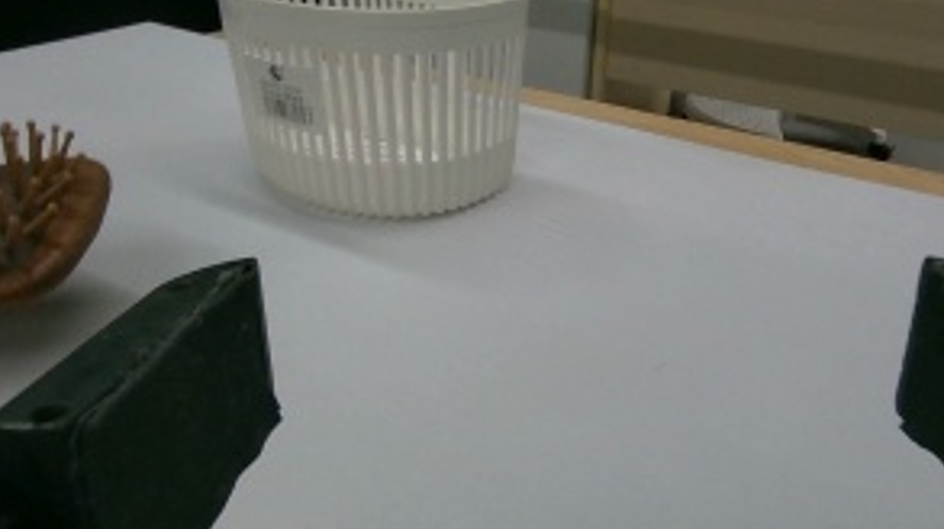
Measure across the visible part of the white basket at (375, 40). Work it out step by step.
True size ≈ 13.7 cm
Edge pixels: (237, 75), (523, 12)
Apparent size = sqrt((523 - 237)^2 + (75 - 12)^2) = 293 px
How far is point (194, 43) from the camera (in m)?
0.604
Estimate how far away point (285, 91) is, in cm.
31.4
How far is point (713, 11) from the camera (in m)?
1.402
